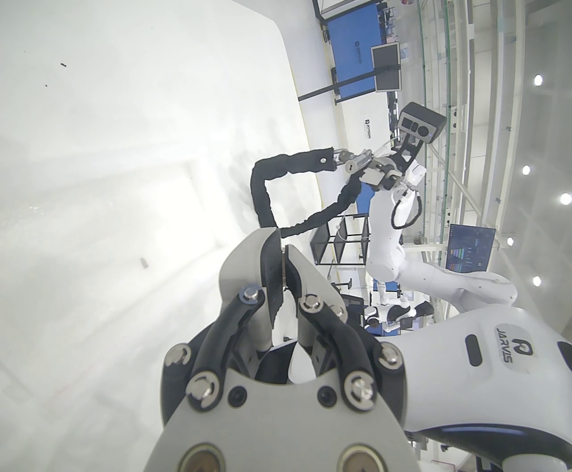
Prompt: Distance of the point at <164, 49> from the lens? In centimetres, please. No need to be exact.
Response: 26

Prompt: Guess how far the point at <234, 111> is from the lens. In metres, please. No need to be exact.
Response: 0.39

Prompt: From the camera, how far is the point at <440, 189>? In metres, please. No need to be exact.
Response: 4.85

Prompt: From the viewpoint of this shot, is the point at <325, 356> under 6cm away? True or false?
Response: False.

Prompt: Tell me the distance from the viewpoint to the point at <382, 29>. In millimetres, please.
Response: 3178

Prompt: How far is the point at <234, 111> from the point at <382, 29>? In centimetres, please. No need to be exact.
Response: 459

